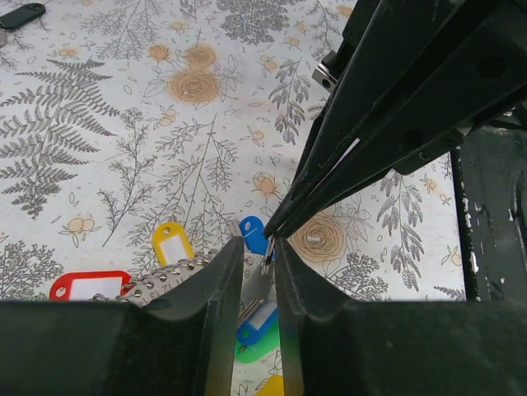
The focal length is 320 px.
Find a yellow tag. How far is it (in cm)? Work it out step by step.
Location: (170, 242)
Edges: (154, 249), (186, 237)
Span in the image = √((186 - 154)² + (249 - 237)²) = 34 px
Actual span ≈ 2.2 cm
Depth = focal length · actual span / span in the image = 320 · 2.2 / 34 = 20.7 cm
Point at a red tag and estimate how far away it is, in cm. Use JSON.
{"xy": [74, 286], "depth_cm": 19.1}
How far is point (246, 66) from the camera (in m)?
0.304
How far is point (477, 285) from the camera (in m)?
0.222
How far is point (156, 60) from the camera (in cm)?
29.4
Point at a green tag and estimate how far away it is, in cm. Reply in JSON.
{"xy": [249, 354], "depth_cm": 18.1}
